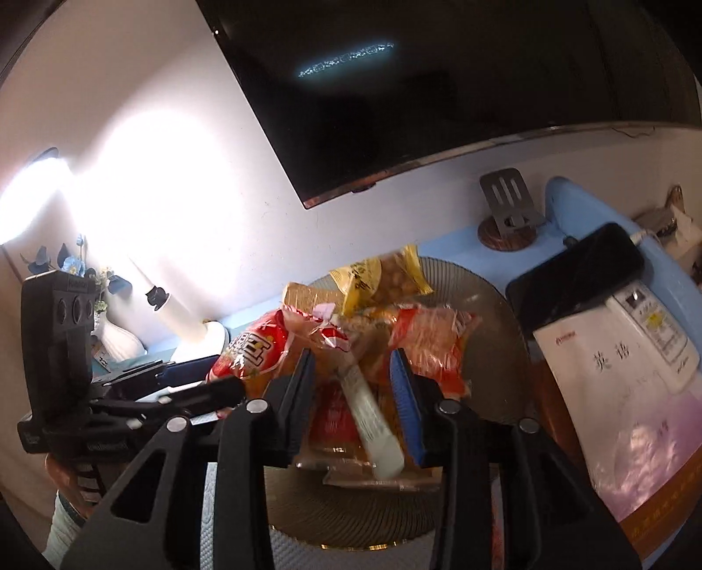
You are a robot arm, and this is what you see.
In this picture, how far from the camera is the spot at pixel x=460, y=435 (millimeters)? Approximately 62 millimeters.
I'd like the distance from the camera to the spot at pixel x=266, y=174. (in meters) 0.340 meters or so.
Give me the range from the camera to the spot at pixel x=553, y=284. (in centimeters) The spot at pixel x=553, y=284 sits about 22.7 centimeters away.
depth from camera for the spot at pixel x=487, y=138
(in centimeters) 21.6 centimeters.
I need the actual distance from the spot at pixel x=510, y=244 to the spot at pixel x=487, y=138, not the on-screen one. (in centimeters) Close to 16.9 centimeters.
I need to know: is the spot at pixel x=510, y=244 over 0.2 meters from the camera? Yes
